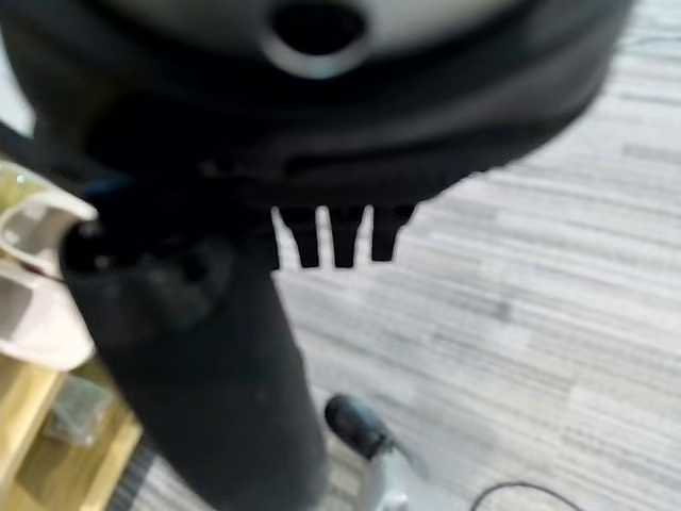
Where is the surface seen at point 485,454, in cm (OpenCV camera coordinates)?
(21.8, 27.6, 47.5)

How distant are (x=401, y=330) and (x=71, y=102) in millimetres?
548

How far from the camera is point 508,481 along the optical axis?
1.509ft

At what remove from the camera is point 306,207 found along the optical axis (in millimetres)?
74

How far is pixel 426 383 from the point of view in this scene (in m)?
0.521

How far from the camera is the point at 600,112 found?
587 mm

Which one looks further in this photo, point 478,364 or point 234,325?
point 478,364

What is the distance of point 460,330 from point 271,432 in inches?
19.60

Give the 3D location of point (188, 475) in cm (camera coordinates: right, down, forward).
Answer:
(-4.2, 5.8, 8.9)

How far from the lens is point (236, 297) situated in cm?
7.6

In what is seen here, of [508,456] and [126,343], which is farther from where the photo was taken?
[508,456]

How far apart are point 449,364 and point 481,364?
0.049 m

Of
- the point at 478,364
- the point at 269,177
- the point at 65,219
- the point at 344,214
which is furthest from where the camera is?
the point at 478,364

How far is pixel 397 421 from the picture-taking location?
1.687ft

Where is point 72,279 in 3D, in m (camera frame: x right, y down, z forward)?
(-0.053, 0.002, 0.063)

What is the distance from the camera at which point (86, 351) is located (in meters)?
0.353

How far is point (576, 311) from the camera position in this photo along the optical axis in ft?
1.648

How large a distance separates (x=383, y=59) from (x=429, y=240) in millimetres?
578

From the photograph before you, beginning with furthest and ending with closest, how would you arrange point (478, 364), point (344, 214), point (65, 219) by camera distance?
point (478, 364)
point (65, 219)
point (344, 214)

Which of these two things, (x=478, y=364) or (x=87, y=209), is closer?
(x=87, y=209)

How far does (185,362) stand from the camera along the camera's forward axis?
7.2 centimetres

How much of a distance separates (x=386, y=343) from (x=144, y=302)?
522mm

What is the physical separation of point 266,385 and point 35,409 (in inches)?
17.98
